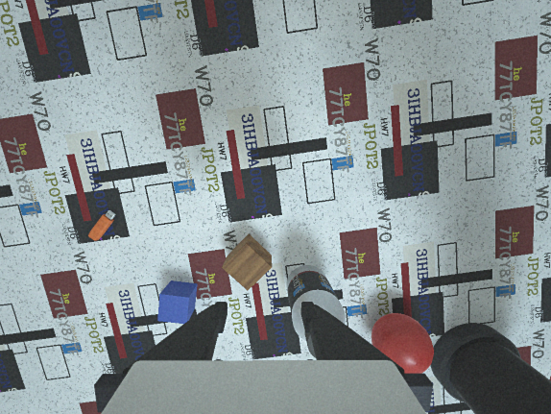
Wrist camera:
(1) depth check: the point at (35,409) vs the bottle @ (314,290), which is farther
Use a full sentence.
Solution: Ranking the point at (35,409) and the bottle @ (314,290) by depth, the farther comes out as the point at (35,409).
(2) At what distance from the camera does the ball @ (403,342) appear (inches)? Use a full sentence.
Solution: From the lens, the ball @ (403,342) is about 9.4 inches away.
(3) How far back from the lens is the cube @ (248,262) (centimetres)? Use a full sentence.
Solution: From where the picture was taken, the cube @ (248,262) is about 23.6 centimetres away.
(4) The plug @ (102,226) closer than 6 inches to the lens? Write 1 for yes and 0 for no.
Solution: 0
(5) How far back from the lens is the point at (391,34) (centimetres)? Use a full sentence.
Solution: In camera coordinates, the point at (391,34) has a depth of 24.1 centimetres.
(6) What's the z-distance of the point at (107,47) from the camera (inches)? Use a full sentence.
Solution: The range from the camera to the point at (107,47) is 9.1 inches.
